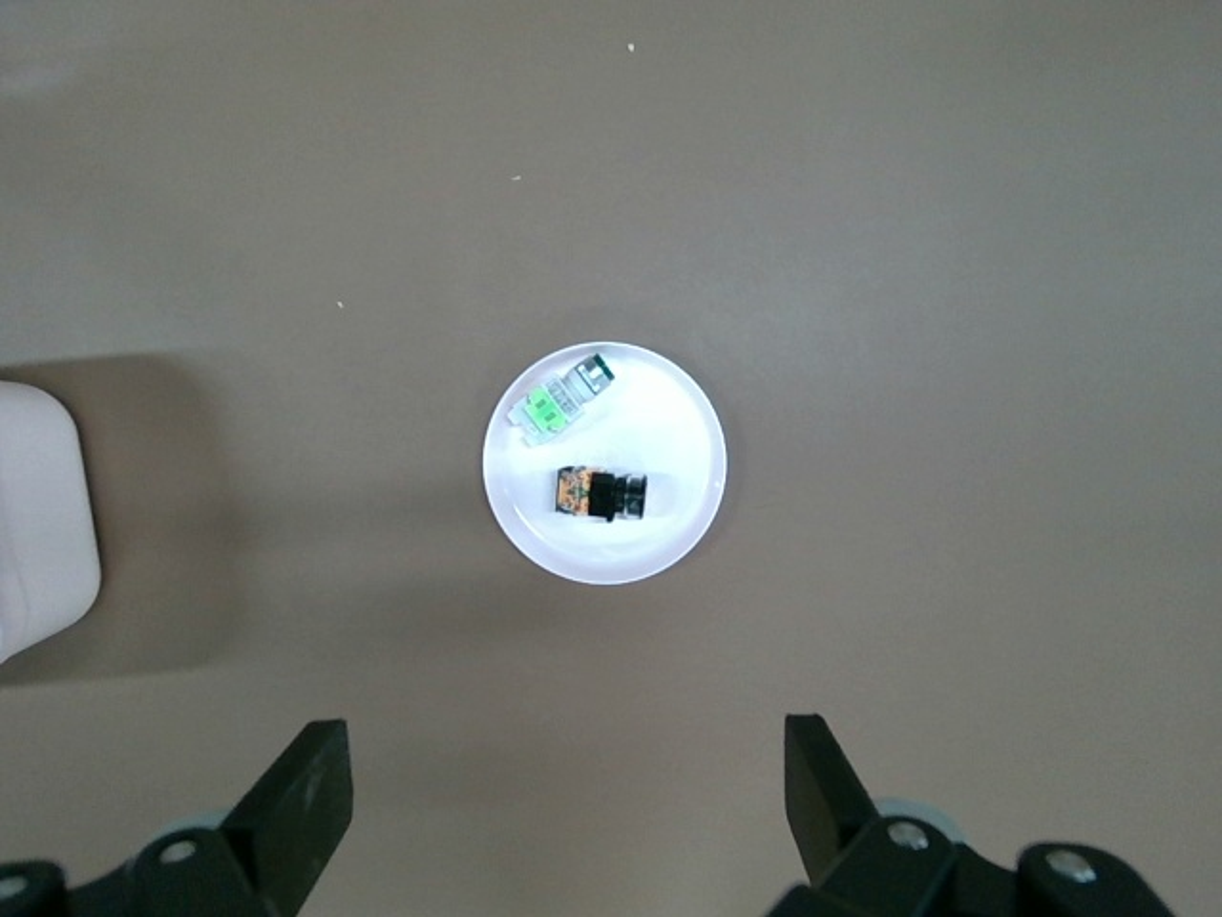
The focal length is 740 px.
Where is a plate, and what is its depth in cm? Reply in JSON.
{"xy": [655, 428], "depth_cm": 57.3}
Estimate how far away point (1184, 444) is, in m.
0.566
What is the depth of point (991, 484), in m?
0.573
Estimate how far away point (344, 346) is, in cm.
57.6
